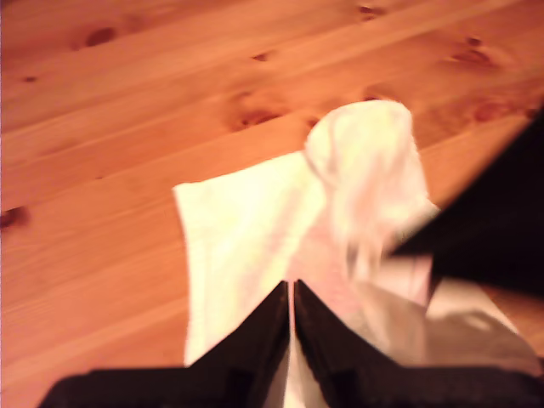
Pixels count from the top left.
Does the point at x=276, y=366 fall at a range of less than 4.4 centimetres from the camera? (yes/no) no
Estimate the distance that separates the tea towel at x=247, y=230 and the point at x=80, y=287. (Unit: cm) The distance is about 13.9 centimetres.
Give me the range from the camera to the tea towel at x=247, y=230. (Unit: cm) Around 32.6 centimetres.
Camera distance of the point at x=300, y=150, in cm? It's about 36.8 centimetres away.
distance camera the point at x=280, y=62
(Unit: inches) Maybe 16.8 inches.
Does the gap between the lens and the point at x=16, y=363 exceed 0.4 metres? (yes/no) no
